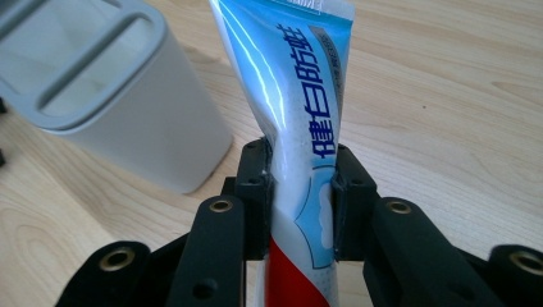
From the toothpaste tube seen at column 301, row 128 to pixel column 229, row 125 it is 6 in.
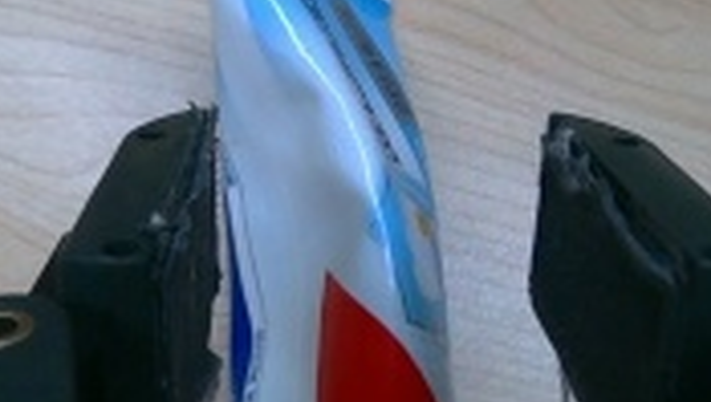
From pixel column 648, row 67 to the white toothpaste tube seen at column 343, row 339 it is 5 in.
